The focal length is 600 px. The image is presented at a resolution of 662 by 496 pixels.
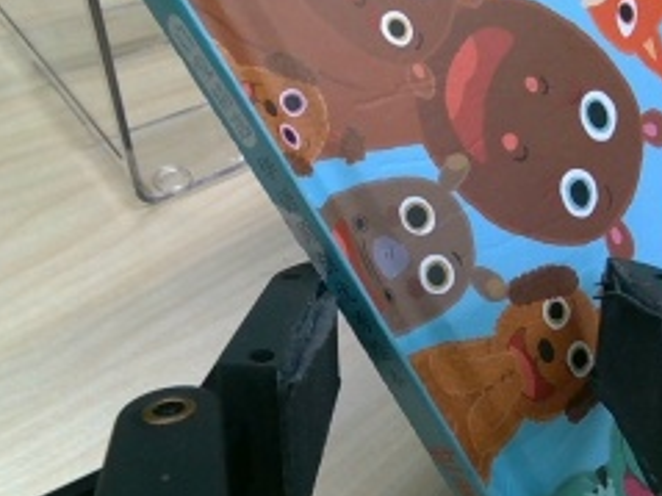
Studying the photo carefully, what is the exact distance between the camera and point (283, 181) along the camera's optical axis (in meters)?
0.084

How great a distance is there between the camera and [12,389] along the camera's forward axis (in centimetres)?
21.2

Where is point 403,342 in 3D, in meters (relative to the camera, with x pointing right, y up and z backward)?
(0.010, -0.013, -0.084)

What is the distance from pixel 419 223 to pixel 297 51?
28 millimetres

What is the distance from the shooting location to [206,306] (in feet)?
0.770

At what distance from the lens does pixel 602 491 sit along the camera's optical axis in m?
0.092

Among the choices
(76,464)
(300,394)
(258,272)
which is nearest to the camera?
(300,394)

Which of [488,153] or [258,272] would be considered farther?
[258,272]

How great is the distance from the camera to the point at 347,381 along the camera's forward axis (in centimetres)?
21.7

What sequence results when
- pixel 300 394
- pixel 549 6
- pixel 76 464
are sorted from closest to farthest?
pixel 300 394, pixel 549 6, pixel 76 464

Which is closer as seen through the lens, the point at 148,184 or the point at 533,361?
the point at 533,361

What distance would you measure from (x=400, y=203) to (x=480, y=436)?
3.7 cm

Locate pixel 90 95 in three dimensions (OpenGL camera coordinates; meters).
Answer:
(-0.093, 0.059, -0.253)

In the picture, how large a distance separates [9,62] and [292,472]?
30.8 cm

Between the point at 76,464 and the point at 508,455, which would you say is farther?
the point at 76,464

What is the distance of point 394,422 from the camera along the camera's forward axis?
20.7 cm

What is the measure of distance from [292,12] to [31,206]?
0.692ft

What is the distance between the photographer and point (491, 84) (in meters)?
0.092

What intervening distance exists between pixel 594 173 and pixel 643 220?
14mm

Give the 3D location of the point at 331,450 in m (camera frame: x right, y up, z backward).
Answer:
(0.000, -0.068, -0.201)

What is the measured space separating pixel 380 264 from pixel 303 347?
0.62 inches

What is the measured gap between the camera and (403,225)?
85mm

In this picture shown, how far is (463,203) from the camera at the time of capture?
0.089 meters
